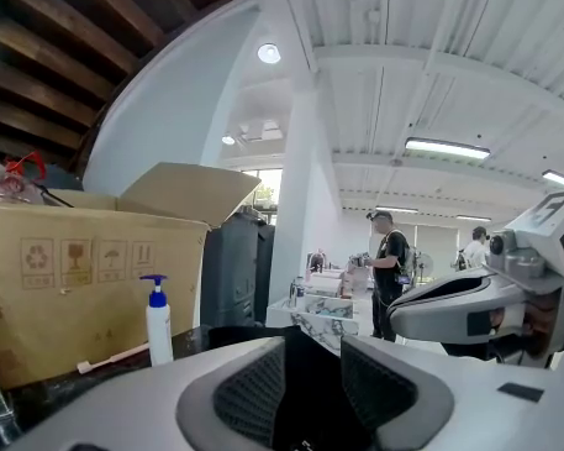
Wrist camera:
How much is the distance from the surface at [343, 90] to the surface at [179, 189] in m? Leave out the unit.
2.04
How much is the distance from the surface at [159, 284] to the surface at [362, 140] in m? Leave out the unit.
2.98
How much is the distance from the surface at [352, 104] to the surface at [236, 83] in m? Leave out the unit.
1.66
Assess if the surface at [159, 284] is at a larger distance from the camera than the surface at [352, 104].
no
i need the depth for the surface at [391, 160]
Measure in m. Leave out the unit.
2.53
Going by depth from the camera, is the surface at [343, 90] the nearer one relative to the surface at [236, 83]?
no
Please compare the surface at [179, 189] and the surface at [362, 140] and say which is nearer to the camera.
surface at [179, 189]
